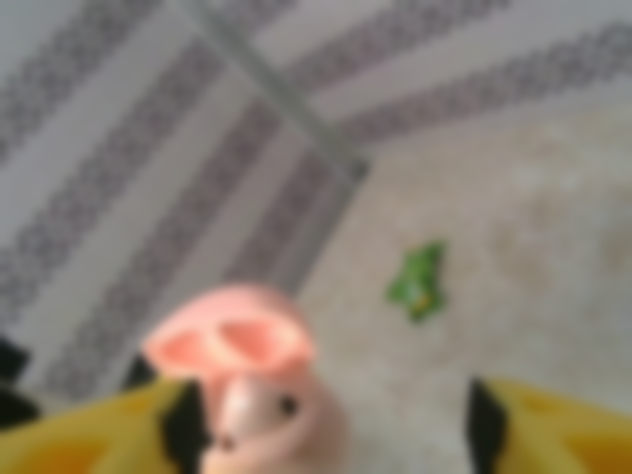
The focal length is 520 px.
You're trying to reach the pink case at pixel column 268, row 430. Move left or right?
Left
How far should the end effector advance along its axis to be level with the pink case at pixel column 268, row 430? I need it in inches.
Roughly 0.4 inches
